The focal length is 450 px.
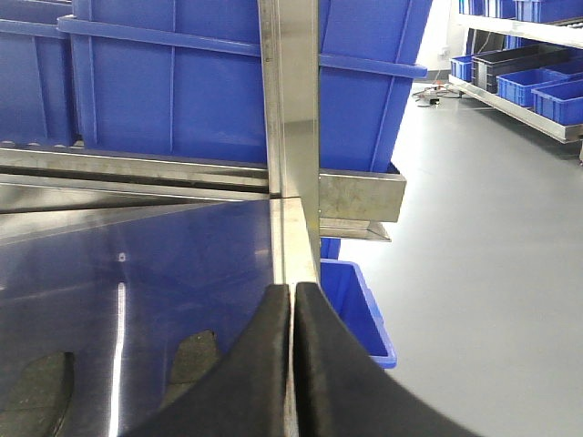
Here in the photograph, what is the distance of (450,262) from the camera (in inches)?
75.05

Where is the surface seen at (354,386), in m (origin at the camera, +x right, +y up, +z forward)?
(0.010, -0.028, 0.071)

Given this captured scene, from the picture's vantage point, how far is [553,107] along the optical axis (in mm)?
2881

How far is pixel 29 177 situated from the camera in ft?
1.858

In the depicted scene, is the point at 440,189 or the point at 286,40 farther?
the point at 440,189

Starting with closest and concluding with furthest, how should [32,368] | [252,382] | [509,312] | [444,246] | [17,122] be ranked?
[252,382] → [32,368] → [17,122] → [509,312] → [444,246]

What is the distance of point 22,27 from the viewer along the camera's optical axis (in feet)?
1.863

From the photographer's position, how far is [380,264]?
74.98 inches

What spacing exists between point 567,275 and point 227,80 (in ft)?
5.735

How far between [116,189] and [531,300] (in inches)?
63.19

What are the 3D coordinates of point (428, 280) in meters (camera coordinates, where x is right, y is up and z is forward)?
(0.540, -0.304, 1.799)

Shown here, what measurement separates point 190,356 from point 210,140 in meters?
0.376

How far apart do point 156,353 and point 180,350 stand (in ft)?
0.080

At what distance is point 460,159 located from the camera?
2.942 meters

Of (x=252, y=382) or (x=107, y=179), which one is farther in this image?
(x=107, y=179)

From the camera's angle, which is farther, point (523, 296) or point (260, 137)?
point (523, 296)

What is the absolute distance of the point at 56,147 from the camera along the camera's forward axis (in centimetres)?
58.6

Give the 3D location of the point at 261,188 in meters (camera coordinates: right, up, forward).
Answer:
(-0.042, 0.021, 0.614)

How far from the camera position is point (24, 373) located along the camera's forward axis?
0.301m

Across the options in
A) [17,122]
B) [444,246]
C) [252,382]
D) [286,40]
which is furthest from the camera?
[444,246]

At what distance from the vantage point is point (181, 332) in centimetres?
34.9

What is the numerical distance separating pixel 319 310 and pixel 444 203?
243.8 centimetres

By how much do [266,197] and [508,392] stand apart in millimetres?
1116
